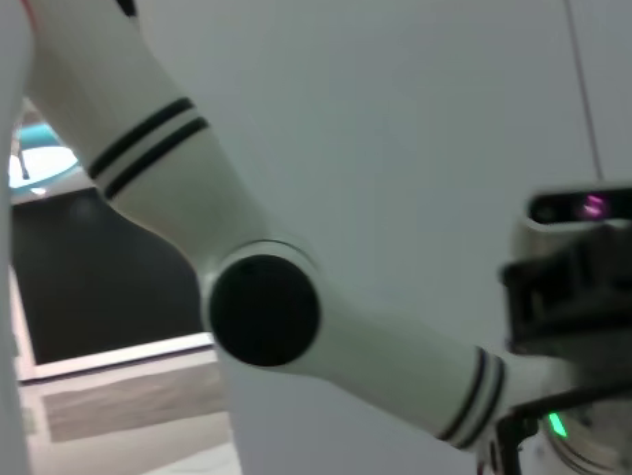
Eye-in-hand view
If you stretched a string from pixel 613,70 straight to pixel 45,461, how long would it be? 3246 millimetres
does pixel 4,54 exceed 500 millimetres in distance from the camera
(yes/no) No
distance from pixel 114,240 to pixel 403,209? 3902 millimetres
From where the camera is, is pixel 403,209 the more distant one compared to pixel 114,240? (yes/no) No
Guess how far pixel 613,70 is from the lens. 715 millimetres
